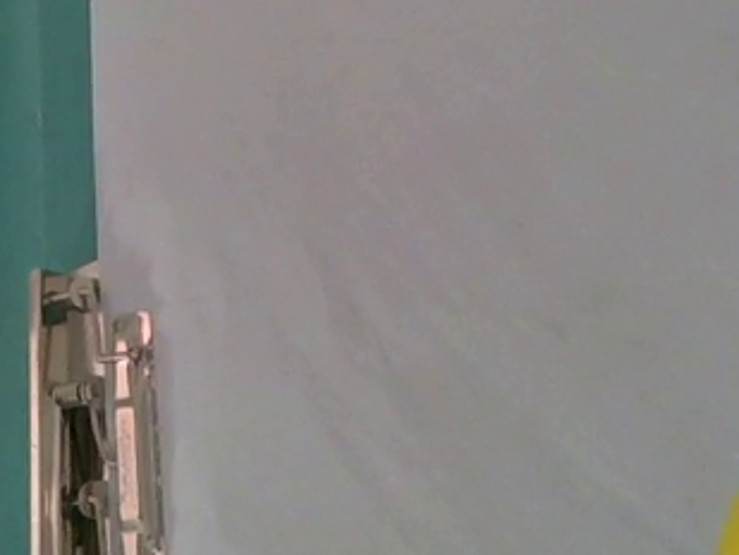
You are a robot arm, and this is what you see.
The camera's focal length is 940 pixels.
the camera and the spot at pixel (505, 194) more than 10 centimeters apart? Yep.
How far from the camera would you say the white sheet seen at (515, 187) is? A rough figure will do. 21 centimeters.
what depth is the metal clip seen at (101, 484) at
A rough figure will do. 22 centimeters.
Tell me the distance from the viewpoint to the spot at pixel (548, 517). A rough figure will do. 19 centimeters.
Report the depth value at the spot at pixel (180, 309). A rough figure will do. 23 centimeters.
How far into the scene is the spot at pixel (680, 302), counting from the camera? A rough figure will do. 20 centimeters.
